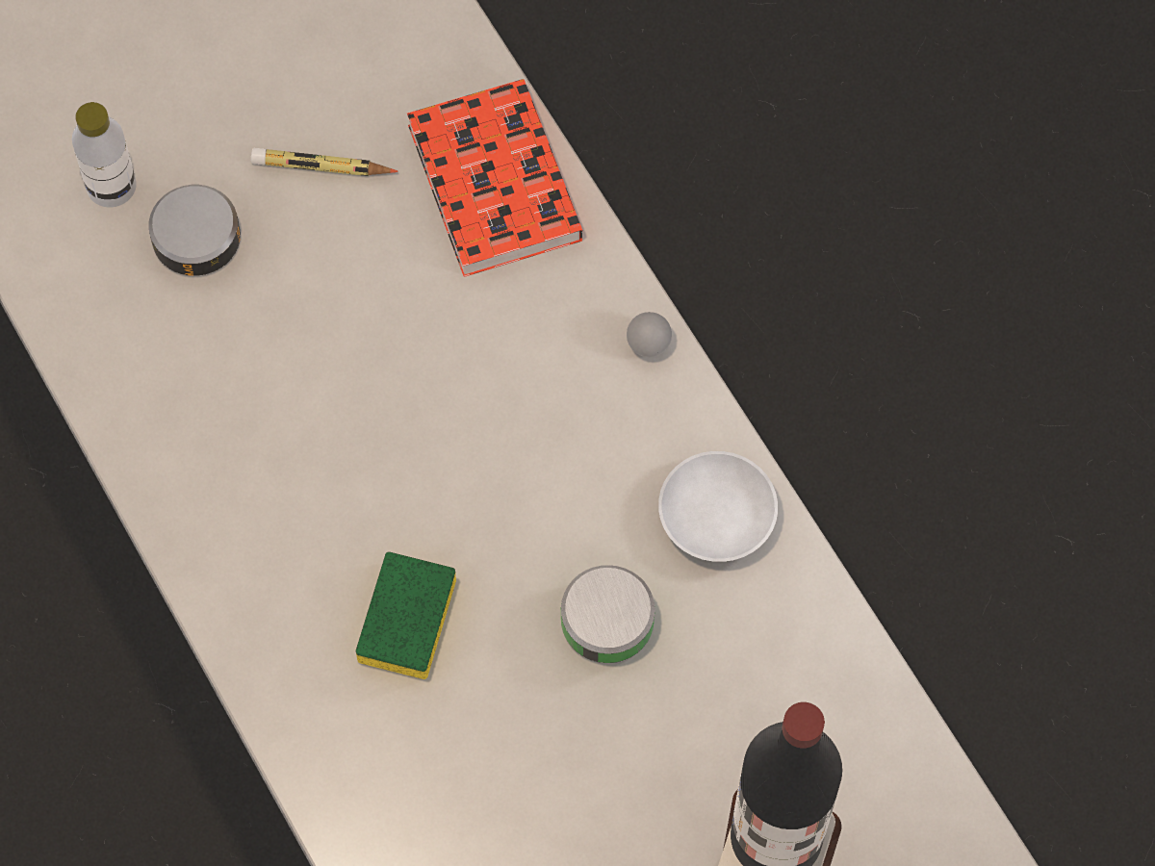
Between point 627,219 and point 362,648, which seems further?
point 627,219

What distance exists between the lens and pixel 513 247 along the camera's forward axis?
288.9 centimetres

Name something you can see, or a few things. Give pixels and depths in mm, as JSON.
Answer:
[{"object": "book", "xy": [494, 177], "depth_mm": 2919}, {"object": "can", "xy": [607, 614], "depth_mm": 2729}]

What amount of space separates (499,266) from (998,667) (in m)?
0.882

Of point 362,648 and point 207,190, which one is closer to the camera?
point 362,648

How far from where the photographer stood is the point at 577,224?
2899mm

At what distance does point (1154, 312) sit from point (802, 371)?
1.416 ft

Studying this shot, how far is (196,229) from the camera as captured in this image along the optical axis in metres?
2.882

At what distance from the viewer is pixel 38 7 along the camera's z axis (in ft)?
9.907

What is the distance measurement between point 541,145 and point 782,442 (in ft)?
2.420

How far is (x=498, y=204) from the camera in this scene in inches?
114.45

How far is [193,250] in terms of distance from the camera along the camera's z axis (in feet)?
9.426

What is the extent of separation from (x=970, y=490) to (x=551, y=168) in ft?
2.758

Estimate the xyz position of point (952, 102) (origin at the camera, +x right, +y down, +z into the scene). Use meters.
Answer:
(0.463, -0.408, 3.737)

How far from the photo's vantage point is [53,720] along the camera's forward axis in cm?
341.1

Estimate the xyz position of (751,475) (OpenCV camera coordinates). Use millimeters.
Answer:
(161, 40, 2806)

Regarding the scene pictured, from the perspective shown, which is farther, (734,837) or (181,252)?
(181,252)

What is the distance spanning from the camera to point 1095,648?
11.330 ft
